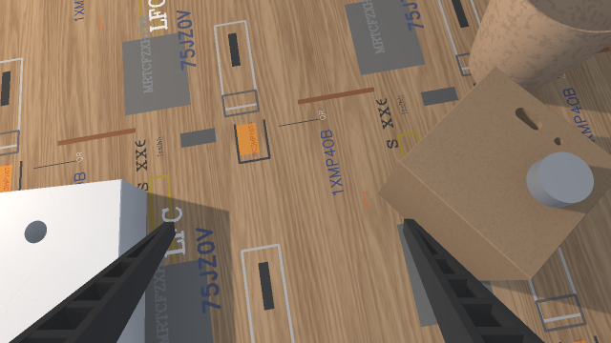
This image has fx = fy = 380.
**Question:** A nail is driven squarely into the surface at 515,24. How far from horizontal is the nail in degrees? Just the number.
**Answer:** 4

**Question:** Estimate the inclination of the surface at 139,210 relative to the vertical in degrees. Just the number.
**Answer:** 0

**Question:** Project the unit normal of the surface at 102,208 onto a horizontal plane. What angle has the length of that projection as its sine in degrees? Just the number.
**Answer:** 0

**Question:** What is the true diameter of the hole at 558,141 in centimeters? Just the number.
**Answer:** 0.4

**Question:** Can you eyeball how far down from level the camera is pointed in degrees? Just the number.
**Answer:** 74

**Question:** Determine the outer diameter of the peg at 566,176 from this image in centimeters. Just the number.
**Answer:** 2.5

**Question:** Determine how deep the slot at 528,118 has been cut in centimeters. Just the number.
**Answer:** 0.9

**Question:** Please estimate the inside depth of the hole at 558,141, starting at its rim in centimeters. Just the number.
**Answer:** 0.5

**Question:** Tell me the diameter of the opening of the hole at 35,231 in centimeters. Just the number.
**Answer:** 1.4

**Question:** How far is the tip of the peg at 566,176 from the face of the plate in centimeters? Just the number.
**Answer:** 1.1

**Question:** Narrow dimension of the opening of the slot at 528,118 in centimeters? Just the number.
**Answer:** 0.7

